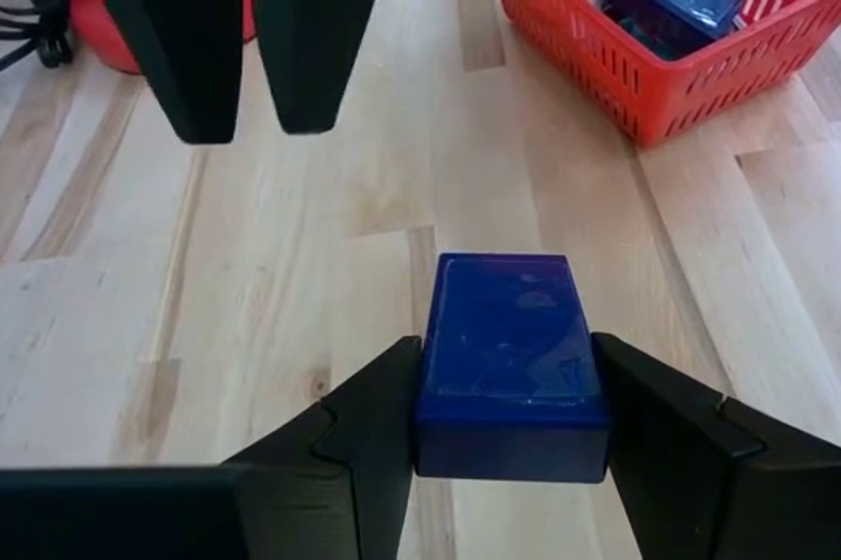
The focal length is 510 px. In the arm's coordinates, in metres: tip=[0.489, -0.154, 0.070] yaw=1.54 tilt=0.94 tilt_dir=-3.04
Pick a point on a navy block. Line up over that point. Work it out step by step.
Navy block: at (511, 361)
Going straight down, the gripper lands at: (516, 362)
Offset right in the picture ≈ 0.000 m
Offset up in the picture ≈ -0.006 m
Picture right, in the arm's axes = (cos(yaw), sin(yaw)) = (cos(1.54), sin(1.54)) = (0.031, 1.000)
Picture up, in the arm's axes = (-sin(yaw), cos(yaw)) = (-1.000, 0.031)
Move = offset right × picture right + offset up × picture up = 0.000 × (0.031, 1.000) + (-0.006) × (-1.000, 0.031) = (0.006, 0.000) m
Target = tip + move = (0.489, -0.154) + (0.006, 0.000) = (0.495, -0.154) m
Distance to move = √(0.006² + 0.000²) = 0.006 m
Lined up before the move (within 0.02 m)? 0.006 < 0.02, so yes
